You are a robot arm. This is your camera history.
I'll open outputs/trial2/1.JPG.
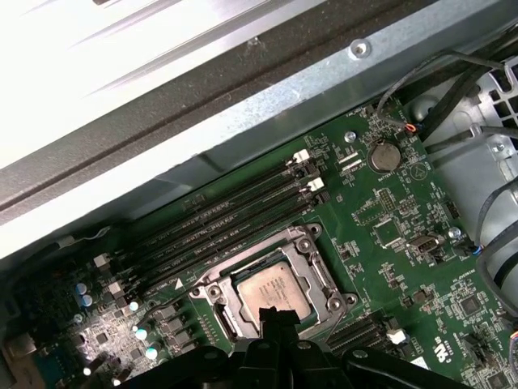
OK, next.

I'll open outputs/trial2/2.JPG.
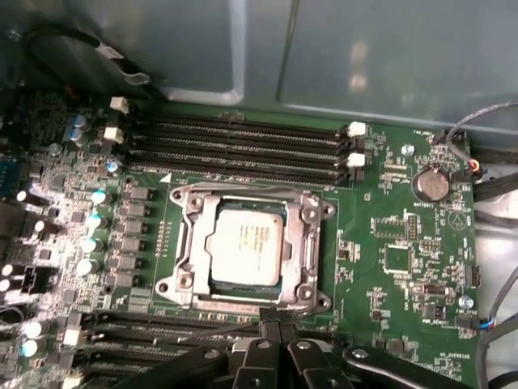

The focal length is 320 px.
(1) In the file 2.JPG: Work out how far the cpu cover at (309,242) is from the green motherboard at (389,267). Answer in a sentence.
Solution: My estimate is 5.3 centimetres.
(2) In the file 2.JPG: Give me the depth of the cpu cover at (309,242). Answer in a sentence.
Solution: That's 19.1 centimetres.
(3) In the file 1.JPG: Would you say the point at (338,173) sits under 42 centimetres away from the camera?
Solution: Yes.
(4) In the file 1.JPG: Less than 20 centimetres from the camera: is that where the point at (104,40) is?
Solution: No.
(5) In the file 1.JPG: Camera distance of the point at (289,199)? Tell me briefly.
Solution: Maybe 22.2 centimetres.
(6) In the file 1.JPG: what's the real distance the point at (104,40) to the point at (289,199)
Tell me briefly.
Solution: Close to 19.1 centimetres.
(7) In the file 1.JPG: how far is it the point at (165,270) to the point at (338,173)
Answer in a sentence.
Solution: It comes to 13.9 centimetres.
